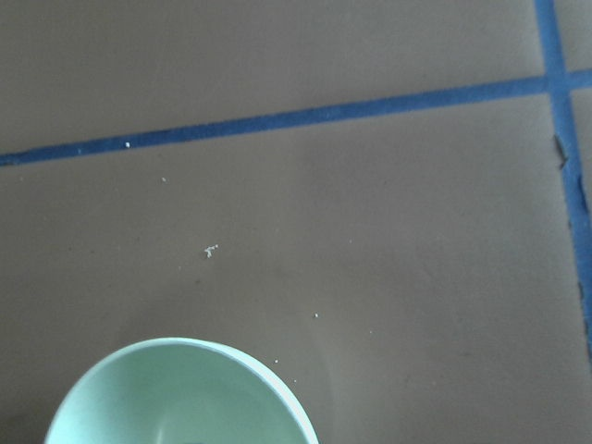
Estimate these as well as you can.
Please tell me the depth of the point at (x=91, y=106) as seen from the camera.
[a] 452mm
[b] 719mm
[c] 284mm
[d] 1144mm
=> [c]
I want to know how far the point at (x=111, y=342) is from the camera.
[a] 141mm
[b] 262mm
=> [b]
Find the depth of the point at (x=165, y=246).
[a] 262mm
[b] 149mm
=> [a]
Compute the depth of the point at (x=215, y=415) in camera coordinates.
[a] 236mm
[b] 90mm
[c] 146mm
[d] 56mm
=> [a]
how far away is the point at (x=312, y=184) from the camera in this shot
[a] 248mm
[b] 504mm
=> [a]
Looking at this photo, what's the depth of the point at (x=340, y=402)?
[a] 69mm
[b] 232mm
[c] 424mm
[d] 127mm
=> [b]
